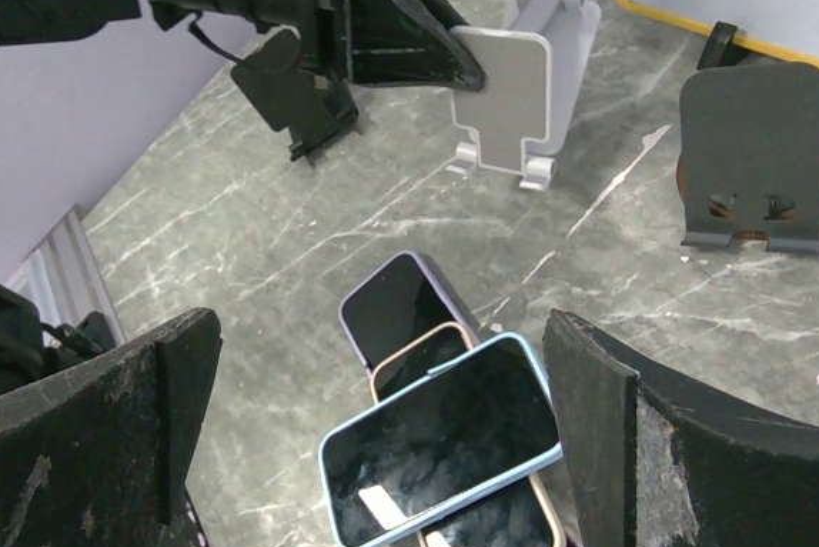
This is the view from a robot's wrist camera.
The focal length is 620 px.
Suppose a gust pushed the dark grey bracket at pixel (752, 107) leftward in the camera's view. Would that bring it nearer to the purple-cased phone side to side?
Yes.
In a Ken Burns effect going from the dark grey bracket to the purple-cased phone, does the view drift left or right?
Left.
